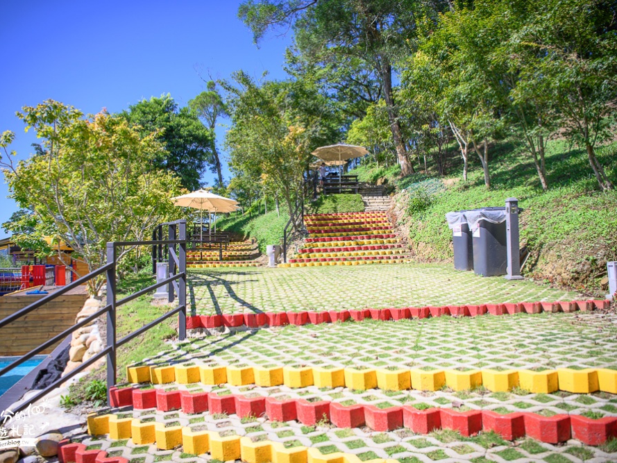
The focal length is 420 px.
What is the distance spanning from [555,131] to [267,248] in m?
8.55

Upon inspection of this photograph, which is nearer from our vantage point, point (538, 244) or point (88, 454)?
point (88, 454)

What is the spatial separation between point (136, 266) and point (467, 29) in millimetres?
10829

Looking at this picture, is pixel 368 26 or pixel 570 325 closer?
pixel 570 325

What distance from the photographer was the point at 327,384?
3411 millimetres

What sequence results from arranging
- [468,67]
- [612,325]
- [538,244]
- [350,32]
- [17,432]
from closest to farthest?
[17,432], [612,325], [538,244], [468,67], [350,32]

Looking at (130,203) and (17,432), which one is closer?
(17,432)

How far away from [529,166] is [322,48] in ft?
38.3

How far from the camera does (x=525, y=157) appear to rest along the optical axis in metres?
15.7

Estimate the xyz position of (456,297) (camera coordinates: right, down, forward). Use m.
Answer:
(2.31, 1.03, 6.63)

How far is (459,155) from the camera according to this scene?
21.1 meters

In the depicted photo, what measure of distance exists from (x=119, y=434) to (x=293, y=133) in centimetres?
1612

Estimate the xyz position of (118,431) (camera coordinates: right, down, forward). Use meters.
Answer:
(-1.39, 1.46, 3.05)

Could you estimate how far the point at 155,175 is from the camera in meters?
15.6

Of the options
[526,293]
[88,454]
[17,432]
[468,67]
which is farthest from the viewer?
[468,67]

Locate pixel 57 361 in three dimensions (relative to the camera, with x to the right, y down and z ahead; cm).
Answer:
(-388, 200, 642)

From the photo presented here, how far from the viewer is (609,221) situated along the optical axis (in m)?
7.10

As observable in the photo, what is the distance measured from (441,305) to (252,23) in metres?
19.0

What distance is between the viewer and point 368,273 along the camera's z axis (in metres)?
10.2

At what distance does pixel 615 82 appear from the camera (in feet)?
25.8

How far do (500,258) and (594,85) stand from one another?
3.76 m

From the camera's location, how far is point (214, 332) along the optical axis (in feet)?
16.6

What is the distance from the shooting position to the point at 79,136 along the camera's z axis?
799 centimetres
